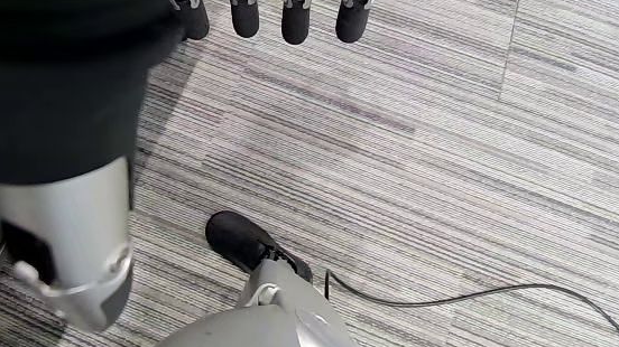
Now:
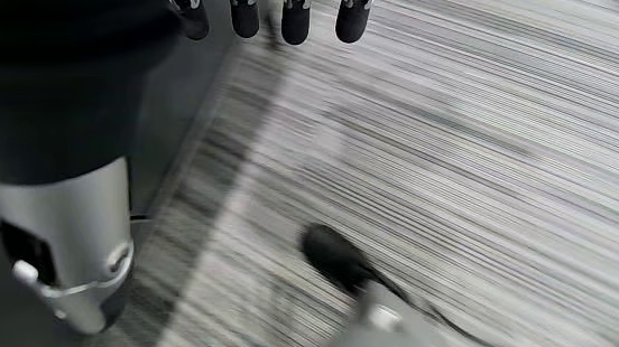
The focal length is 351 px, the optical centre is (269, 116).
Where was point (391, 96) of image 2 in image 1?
[291, 82]
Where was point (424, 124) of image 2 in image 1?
[320, 107]
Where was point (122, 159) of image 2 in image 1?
on the gripper
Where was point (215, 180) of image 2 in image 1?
hidden
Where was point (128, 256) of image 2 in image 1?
on the gripper
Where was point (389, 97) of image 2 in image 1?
[289, 84]
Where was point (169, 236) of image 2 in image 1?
hidden
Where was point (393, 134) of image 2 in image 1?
[293, 118]
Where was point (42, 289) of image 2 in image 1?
on the gripper
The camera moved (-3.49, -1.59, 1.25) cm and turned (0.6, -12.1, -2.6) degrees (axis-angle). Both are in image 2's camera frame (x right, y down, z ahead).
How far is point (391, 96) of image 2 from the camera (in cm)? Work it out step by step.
Match in image 1: (291, 82)
Lens distortion: small
Corrected for the turn = (291, 82) rotated by (-0.6, 12.1, 2.6) degrees = (369, 87)
Disparity in x = 369 - 391 = -22 px
Pixels from centre = 369 - 269 = 100 px
Depth = (focal length * move right - pixels from centre * move ahead) / disparity = (351 * (-3.49) - 100 * 1.25) / (-22) = (-1224.99 - 125) / (-22) = -1349.99 / (-22) = 61.4 cm
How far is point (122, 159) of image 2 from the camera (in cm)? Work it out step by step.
Match in image 1: it moves with the camera, so can't triangulate
Estimated depth ≈ 7.0 cm
